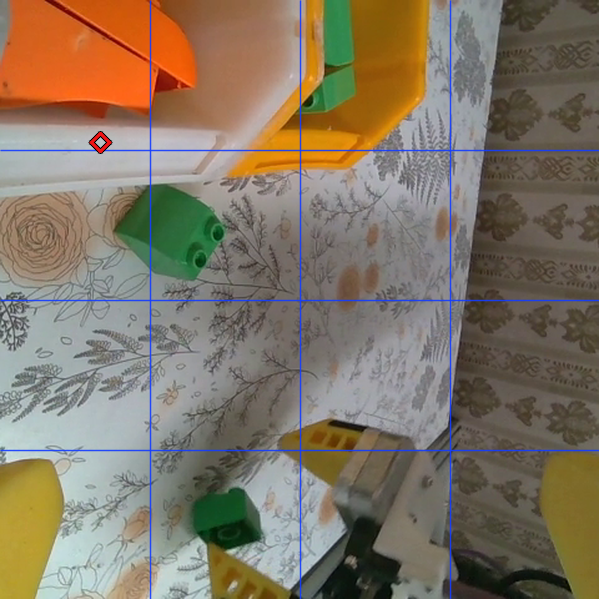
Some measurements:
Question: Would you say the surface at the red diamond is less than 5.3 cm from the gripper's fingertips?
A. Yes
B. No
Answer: B. No

